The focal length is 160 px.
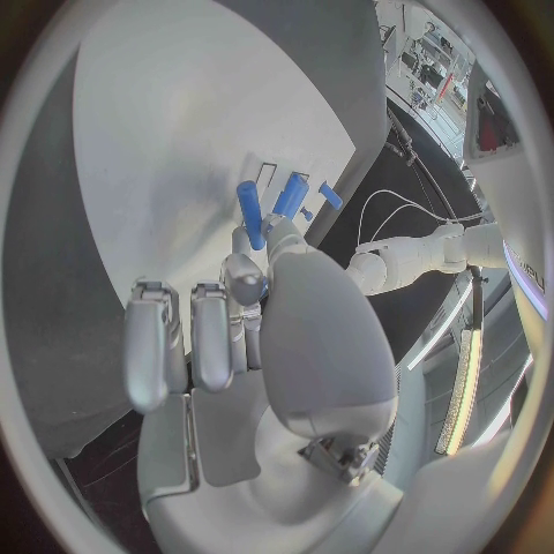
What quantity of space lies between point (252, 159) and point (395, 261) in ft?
1.200

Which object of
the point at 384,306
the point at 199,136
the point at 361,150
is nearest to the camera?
the point at 199,136

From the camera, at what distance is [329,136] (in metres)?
0.159

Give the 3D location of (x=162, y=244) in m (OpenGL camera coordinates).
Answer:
(-0.078, 0.018, -0.095)

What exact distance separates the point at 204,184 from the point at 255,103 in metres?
0.055

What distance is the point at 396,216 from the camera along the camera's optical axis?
0.532 metres

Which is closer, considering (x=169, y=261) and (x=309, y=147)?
(x=169, y=261)

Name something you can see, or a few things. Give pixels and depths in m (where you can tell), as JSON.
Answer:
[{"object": "short blue peg", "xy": [248, 208]}, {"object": "block", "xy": [290, 192], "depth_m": 0.140}, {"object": "board", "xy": [174, 151], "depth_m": 0.064}]

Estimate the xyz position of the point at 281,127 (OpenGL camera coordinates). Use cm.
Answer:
(0.8, 9.7, -10.5)

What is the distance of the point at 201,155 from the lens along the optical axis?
3.06 inches

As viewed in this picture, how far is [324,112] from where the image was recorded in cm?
12.3

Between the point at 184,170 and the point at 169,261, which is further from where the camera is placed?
the point at 169,261

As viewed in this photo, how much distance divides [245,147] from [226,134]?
0.019 meters

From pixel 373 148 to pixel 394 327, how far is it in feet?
3.101

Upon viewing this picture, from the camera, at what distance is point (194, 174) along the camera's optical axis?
8.3cm

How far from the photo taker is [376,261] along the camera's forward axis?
31.4cm

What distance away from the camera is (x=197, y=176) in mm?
85

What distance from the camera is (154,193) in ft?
0.228
